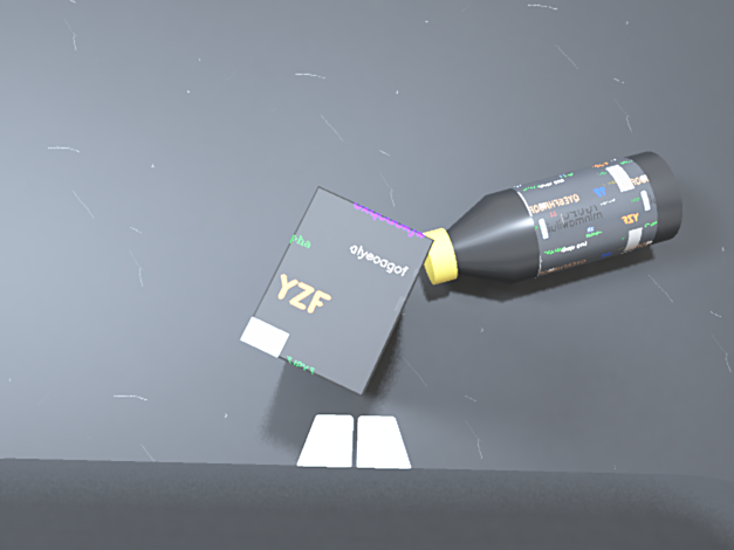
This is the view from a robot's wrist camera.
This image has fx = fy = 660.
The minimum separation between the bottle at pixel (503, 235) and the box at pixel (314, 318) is 1.5 centimeters.
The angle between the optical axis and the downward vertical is 10°.
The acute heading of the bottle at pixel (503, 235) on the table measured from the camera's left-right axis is 16°.
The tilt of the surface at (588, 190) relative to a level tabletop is 20°.
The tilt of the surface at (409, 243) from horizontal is 0°.
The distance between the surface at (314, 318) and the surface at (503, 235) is 15.3 centimeters.
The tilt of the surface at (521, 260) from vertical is 48°.
